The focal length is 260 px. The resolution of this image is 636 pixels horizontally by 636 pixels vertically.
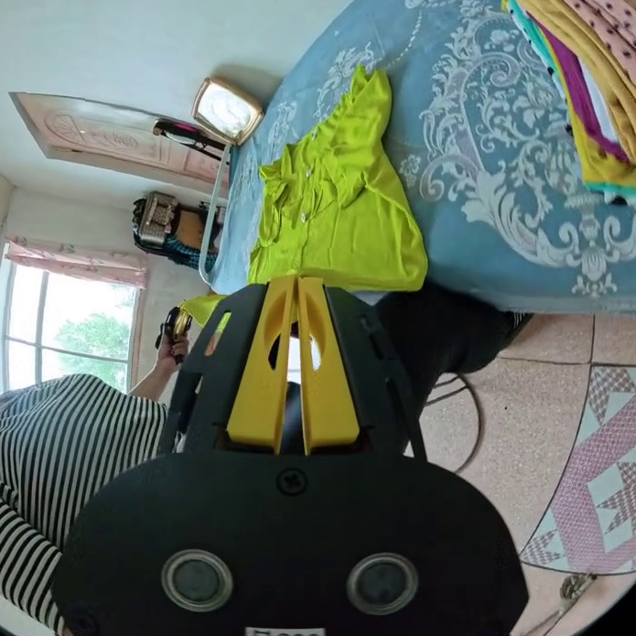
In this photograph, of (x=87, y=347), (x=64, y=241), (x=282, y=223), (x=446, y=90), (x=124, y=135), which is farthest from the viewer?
(x=87, y=347)

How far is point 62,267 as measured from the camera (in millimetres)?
2271

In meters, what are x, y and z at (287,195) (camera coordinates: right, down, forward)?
(-0.088, -0.369, 0.711)

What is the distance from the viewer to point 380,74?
0.376 metres

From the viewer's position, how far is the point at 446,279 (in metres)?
0.329

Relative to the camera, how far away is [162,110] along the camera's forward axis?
1093 millimetres

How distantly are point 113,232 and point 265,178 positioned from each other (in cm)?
320.7

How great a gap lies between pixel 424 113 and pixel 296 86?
2.571ft

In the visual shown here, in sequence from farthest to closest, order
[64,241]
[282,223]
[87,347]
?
[87,347]
[64,241]
[282,223]

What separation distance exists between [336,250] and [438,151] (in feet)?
0.855

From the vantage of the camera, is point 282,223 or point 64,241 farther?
point 64,241

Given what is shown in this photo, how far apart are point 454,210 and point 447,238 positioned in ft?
0.125

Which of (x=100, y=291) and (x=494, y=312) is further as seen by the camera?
(x=100, y=291)

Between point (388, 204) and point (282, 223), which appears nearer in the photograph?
point (388, 204)

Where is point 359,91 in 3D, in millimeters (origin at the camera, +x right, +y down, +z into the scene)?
(106, -492, 424)

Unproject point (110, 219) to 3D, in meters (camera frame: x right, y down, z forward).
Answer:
(-2.796, -1.259, 2.554)

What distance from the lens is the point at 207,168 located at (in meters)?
1.983

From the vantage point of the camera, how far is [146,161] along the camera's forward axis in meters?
1.808

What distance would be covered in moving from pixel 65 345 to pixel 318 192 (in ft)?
13.745

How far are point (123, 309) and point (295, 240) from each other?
3558 millimetres

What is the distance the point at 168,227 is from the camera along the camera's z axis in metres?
2.390

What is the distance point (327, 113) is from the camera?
59.2 centimetres

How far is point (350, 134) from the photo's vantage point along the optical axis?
1.533 feet
